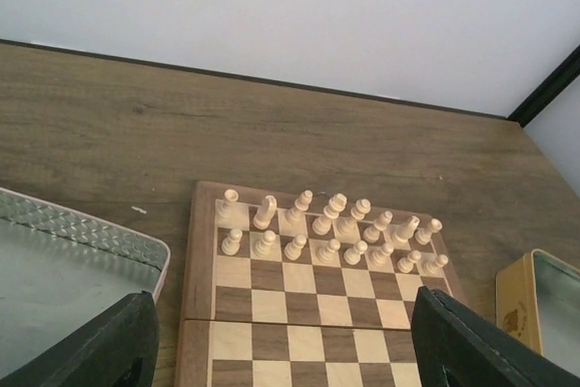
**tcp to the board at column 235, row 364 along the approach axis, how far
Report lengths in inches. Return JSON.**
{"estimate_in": 5.3}

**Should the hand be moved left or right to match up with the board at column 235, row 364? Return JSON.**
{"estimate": "left"}

